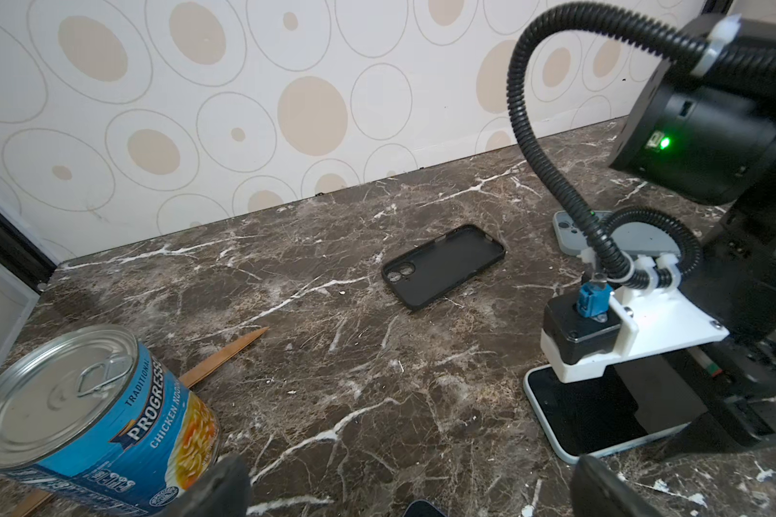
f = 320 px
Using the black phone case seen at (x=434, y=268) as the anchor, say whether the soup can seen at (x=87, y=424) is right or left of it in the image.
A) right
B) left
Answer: B
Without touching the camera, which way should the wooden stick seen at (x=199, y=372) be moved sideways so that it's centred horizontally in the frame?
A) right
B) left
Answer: A
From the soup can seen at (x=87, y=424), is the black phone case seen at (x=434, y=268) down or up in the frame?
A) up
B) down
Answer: A
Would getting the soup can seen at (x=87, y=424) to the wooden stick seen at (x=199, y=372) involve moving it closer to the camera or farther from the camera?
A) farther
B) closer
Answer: A
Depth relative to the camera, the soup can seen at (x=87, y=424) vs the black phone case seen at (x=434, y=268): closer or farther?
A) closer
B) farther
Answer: A
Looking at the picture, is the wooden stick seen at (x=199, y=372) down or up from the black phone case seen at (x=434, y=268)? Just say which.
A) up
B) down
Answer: B
